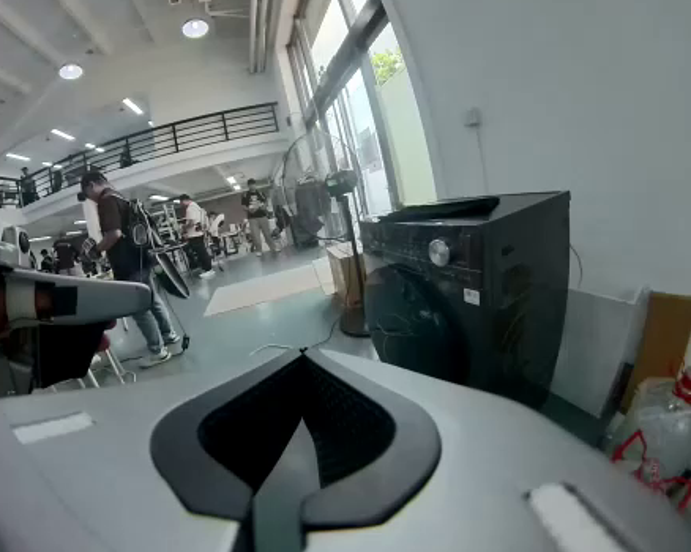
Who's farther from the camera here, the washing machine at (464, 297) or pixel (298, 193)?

pixel (298, 193)

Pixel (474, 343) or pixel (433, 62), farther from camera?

pixel (433, 62)

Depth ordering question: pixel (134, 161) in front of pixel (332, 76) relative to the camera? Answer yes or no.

no

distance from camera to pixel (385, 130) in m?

2.13 metres

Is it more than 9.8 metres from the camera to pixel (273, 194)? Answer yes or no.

no

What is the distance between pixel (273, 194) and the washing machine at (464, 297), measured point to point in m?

4.77 metres

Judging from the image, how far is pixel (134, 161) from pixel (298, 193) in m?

3.61 metres

